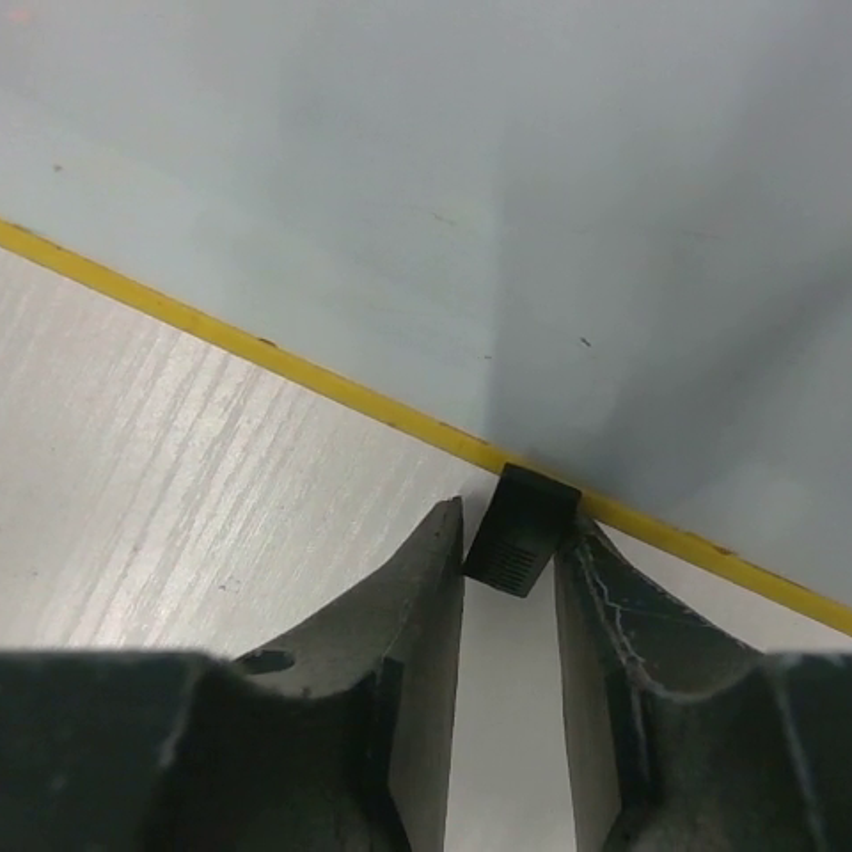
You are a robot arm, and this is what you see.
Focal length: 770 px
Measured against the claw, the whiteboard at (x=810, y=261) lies right.
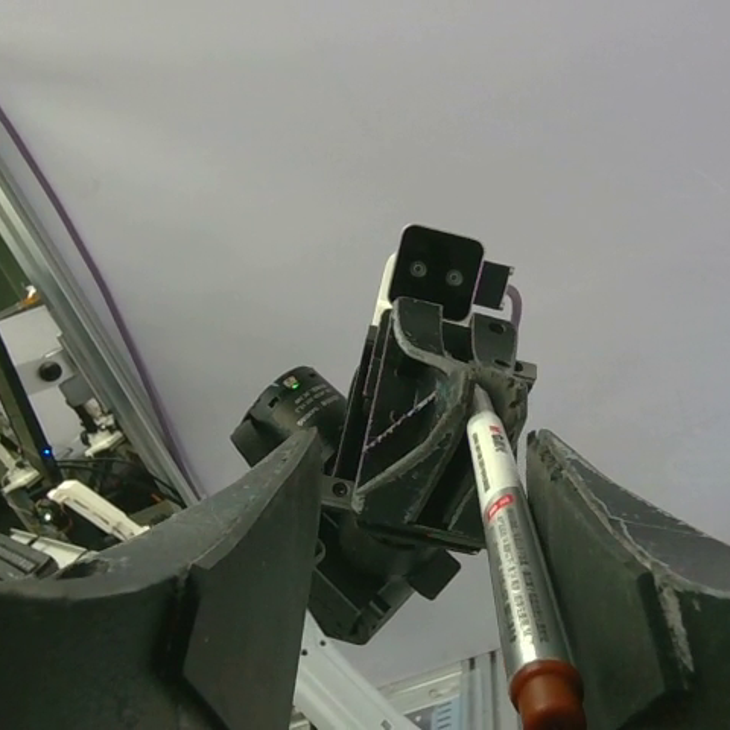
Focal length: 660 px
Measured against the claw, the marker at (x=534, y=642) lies right.
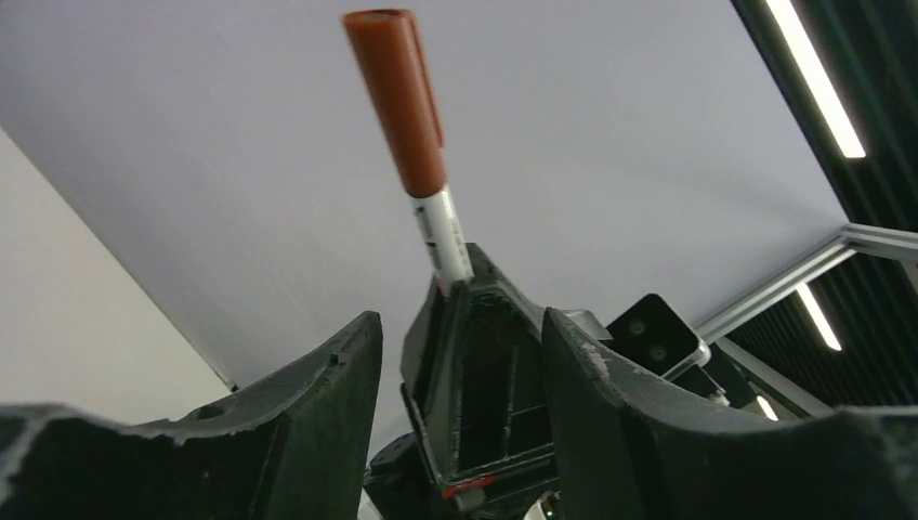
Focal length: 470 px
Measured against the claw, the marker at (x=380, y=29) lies left.
